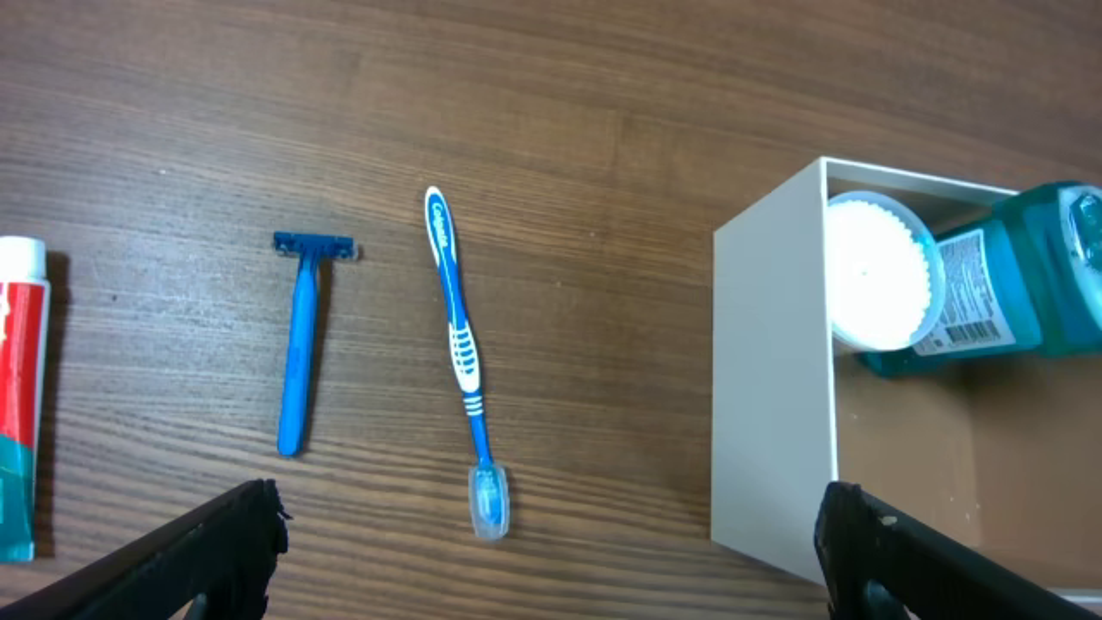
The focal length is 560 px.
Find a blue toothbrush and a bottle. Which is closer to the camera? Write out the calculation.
Blue toothbrush: pixel (488, 483), depth ~ 27.6 cm
Bottle: pixel (1023, 257), depth ~ 24.9 cm
Depths: 24.9 < 27.6
Answer: bottle
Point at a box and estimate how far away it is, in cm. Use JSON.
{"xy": [966, 441], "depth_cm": 35.5}
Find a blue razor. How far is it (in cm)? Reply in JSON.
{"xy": [315, 247], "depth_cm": 28.8}
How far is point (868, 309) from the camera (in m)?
0.268
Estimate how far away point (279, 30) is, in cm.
32.1
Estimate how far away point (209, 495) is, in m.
0.266
